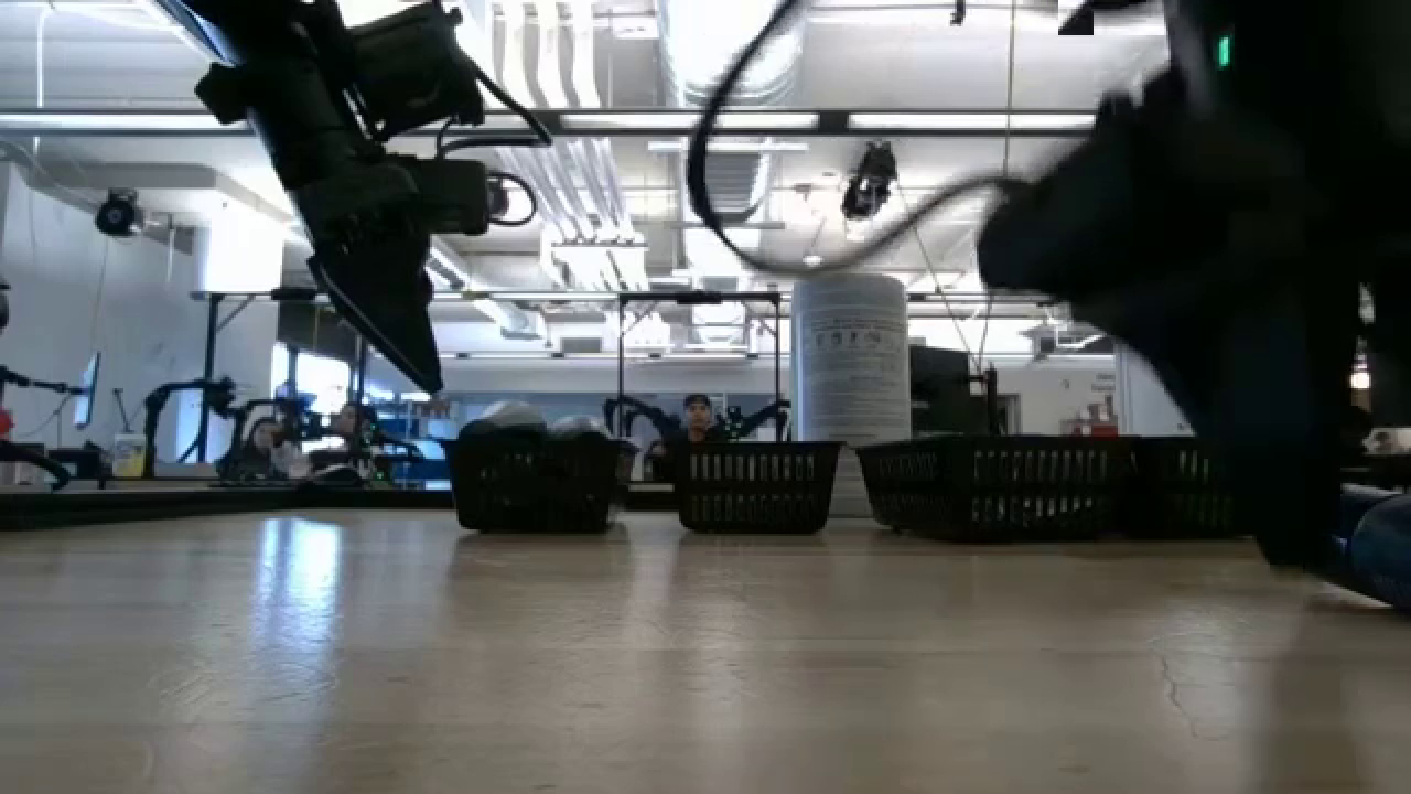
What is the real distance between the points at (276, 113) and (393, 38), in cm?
8.2
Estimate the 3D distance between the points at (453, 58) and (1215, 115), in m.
0.426
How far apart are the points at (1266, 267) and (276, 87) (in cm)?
47.5
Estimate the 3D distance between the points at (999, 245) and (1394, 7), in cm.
10.5
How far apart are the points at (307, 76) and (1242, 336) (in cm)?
47.3
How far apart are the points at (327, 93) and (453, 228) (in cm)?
10.2
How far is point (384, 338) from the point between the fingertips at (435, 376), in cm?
5.2
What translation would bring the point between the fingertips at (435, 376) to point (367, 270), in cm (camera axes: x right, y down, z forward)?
-2.3, -5.7, -4.0
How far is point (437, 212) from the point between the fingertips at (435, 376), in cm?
10.5
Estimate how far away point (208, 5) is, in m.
0.407
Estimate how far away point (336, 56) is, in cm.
43.8
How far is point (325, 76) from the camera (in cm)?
43.1
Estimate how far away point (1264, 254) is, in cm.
14.8
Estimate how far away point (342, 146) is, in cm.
42.1
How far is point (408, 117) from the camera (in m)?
0.453
